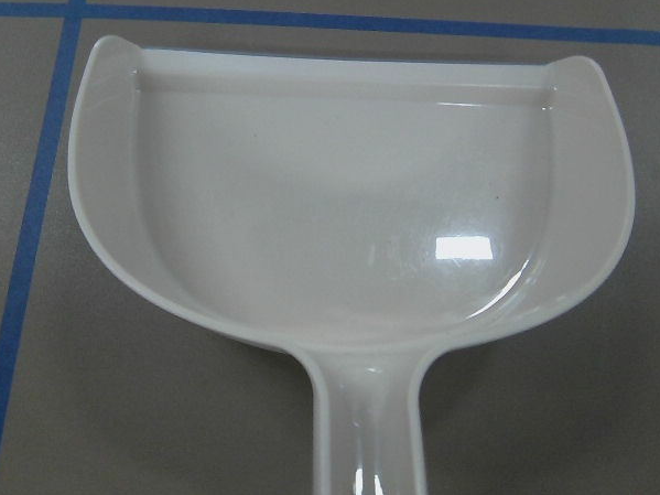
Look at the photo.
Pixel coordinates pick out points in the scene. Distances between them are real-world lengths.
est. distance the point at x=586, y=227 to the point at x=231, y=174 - 16.4 cm.
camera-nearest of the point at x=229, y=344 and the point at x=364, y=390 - The point at x=364, y=390.
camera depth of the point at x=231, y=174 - 25.4 cm.
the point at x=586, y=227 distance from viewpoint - 21.9 cm.
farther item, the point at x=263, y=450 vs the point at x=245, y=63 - The point at x=245, y=63.
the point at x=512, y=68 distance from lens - 26.8 cm.
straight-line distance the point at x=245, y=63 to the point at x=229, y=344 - 14.2 cm.
